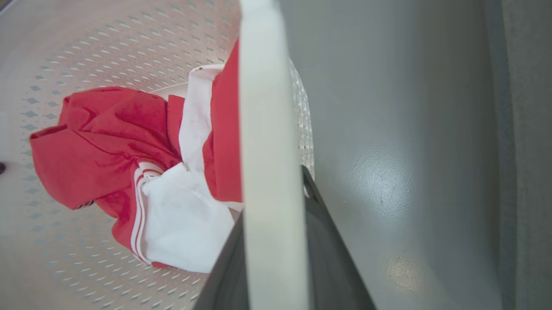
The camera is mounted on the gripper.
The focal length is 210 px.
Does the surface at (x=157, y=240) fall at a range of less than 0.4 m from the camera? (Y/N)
Y
